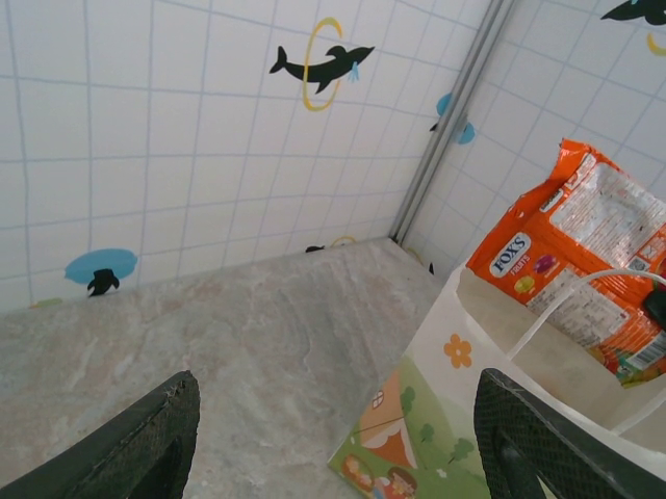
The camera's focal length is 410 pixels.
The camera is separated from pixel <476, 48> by 29.6 inches.
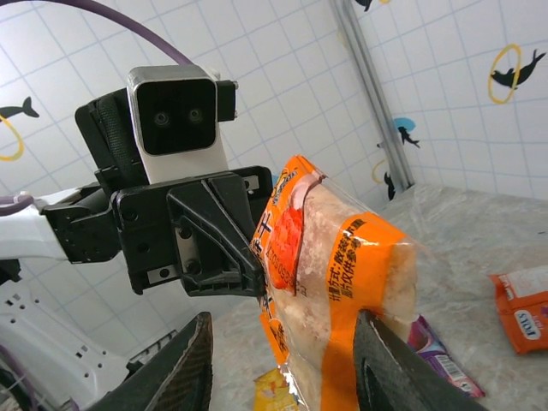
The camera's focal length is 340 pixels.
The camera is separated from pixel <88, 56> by 25.4 inches.
